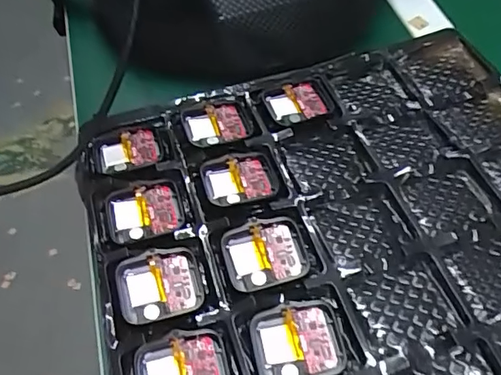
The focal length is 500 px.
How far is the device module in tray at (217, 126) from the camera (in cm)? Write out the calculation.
Opposite edges: (186, 136), (251, 121)
Physical size ≈ 4.2 cm
Size in pixels = √((251 − 186)² + (136 − 121)²) = 67 px
Depth = focal length × physical size ÷ size in pixels = 500 × 4.2 ÷ 67 = 31.3 cm
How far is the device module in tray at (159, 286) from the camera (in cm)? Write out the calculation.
Opposite edges: (117, 294), (201, 274)
Physical size ≈ 4.4 cm
Size in pixels = √((201 − 117)² + (294 − 274)²) = 86 px
Depth = focal length × physical size ÷ size in pixels = 500 × 4.4 ÷ 86 = 25.6 cm
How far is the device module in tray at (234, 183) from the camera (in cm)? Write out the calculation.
Opposite edges: (204, 188), (274, 173)
Physical size ≈ 4.2 cm
Size in pixels = √((274 − 204)² + (188 − 173)²) = 72 px
Depth = focal length × physical size ÷ size in pixels = 500 × 4.2 ÷ 72 = 29.2 cm
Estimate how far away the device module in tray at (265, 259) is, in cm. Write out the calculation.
Opposite edges: (225, 264), (303, 242)
Physical size ≈ 4.3 cm
Size in pixels = √((303 − 225)² + (264 − 242)²) = 81 px
Depth = focal length × physical size ÷ size in pixels = 500 × 4.3 ÷ 81 = 26.5 cm
